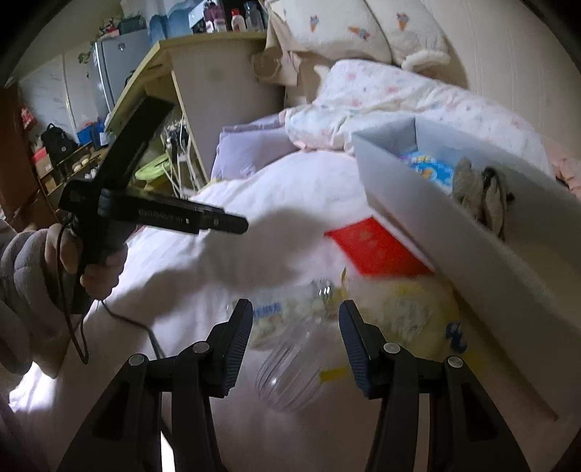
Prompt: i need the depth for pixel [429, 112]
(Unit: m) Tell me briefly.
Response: Maybe 0.333 m.

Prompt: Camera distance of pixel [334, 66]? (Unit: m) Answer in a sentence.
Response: I'd say 0.420 m.

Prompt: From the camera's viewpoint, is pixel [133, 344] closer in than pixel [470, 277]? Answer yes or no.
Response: no

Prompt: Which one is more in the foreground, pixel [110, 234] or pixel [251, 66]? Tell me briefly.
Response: Should be pixel [110, 234].

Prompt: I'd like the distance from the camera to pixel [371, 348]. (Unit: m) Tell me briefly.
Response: Depth: 0.075 m.

